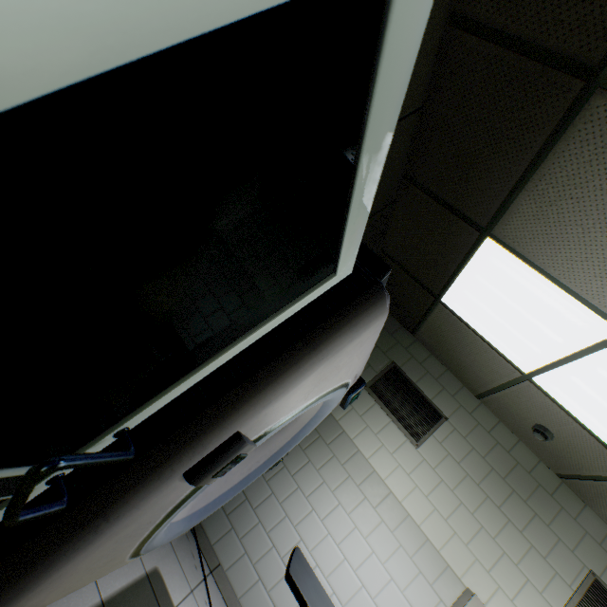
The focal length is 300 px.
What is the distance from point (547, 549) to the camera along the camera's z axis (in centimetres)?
290

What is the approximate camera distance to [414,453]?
333cm

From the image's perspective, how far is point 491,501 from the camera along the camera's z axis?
122 inches

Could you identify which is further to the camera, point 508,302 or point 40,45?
point 508,302

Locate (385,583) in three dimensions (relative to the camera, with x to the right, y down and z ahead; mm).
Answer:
(768, 2624, 2842)

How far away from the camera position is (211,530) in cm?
310

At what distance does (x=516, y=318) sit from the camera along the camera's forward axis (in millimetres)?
2398

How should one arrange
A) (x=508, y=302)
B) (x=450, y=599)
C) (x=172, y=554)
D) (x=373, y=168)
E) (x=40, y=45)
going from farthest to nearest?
(x=450, y=599) → (x=172, y=554) → (x=508, y=302) → (x=373, y=168) → (x=40, y=45)

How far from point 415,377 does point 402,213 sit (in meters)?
2.01

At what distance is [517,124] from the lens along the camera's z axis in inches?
64.7

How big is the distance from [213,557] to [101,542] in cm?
242

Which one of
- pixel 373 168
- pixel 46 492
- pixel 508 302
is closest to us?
pixel 373 168

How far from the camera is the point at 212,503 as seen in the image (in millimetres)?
2334

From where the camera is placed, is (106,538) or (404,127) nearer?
(106,538)

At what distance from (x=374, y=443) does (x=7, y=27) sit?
3.77 meters

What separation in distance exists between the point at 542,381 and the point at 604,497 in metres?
1.32

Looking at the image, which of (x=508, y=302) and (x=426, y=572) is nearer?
(x=508, y=302)

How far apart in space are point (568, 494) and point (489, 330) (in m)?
2.02

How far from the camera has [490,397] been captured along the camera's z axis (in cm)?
331

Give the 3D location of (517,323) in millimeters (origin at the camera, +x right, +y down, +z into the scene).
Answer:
(1708, 163, 2424)

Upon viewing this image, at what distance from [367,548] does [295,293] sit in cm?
313

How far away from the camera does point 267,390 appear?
1277 mm

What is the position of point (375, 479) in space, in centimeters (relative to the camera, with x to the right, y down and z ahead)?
(76, 187, 323)
